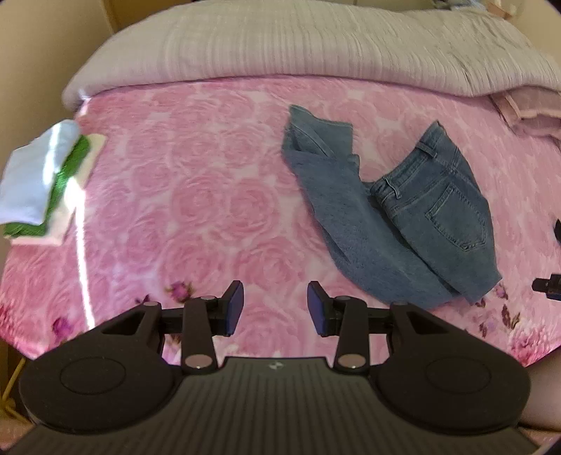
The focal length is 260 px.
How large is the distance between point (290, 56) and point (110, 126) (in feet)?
1.69

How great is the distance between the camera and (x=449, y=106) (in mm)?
609

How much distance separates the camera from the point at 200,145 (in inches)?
20.32

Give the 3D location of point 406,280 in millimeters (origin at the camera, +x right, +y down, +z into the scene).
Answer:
(208, 88, 380)

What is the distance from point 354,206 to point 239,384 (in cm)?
38.8

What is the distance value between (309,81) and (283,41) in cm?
13.4

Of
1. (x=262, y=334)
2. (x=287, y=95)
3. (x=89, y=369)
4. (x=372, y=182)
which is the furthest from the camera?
(x=287, y=95)

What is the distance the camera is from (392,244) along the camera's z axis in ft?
1.32

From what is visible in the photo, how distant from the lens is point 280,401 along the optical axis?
4.8cm

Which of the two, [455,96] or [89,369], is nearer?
[89,369]

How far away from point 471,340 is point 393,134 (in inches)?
22.88

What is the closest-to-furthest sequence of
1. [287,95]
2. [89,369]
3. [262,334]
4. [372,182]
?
[89,369]
[262,334]
[372,182]
[287,95]

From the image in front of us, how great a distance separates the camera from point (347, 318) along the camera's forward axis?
0.09m

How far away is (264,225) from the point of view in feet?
1.44

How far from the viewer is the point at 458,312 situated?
0.35 metres

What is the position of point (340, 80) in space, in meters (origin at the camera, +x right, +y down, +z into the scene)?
(0.168, -0.402, 0.618)

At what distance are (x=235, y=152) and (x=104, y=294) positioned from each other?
1.220 feet

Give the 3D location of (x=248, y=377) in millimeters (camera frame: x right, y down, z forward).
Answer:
(-8, 37, 56)

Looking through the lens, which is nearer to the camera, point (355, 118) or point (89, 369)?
point (89, 369)

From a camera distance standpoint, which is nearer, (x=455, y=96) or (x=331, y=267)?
(x=331, y=267)

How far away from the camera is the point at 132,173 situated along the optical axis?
48.3cm

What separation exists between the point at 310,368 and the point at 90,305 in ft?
1.51

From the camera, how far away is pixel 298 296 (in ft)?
1.26
